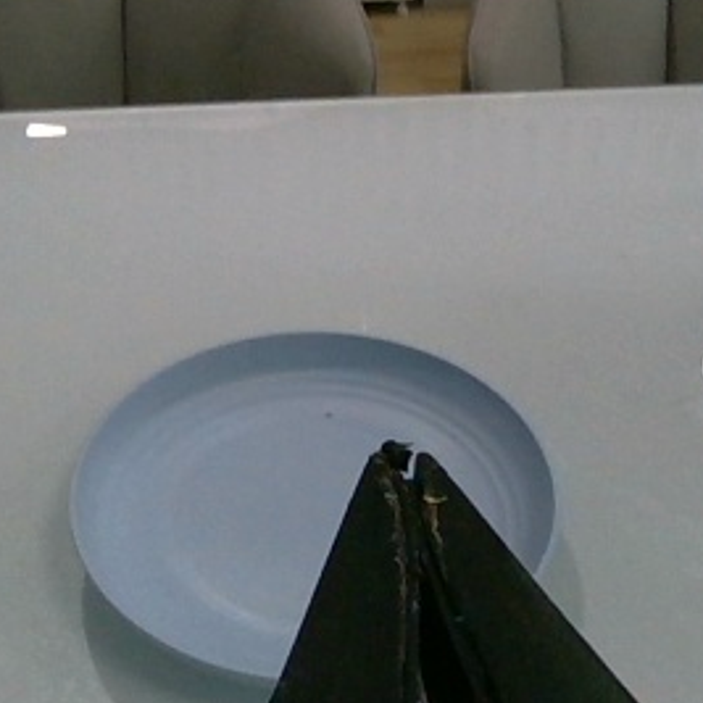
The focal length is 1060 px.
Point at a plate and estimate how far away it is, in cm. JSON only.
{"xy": [230, 480], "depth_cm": 46.1}
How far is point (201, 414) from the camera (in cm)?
49.0
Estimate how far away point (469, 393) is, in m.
0.482
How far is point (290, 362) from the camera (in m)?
0.510
